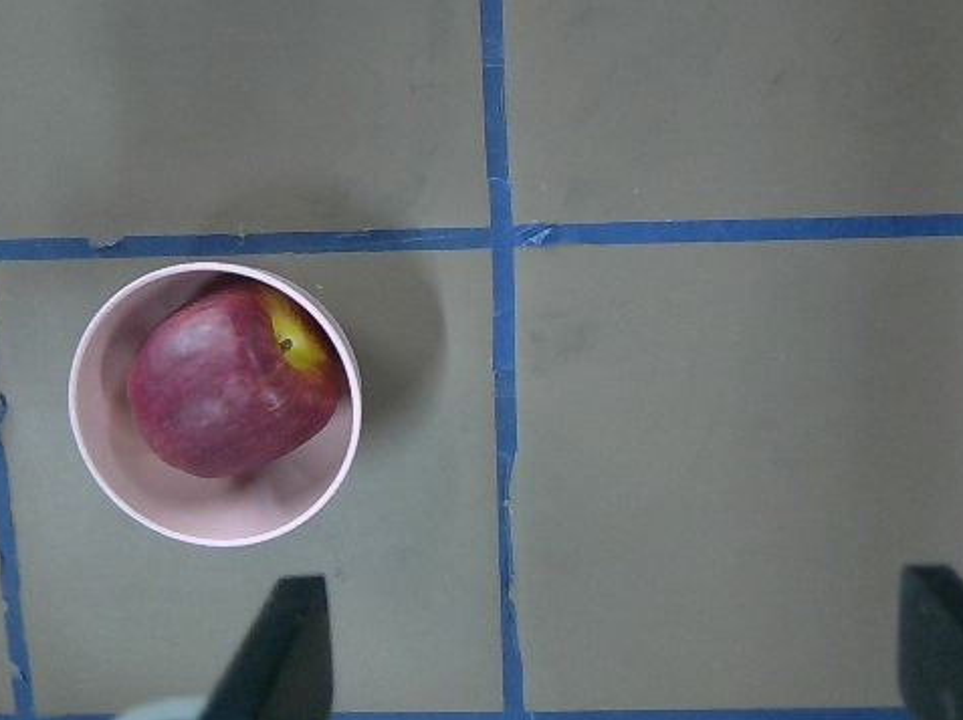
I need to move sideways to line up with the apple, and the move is 13.3 cm to the left.
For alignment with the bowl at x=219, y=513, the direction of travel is left.
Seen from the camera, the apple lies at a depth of 37.1 cm.
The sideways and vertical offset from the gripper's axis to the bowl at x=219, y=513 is 15.0 cm to the left and 7.7 cm down.
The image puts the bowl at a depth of 39.9 cm.
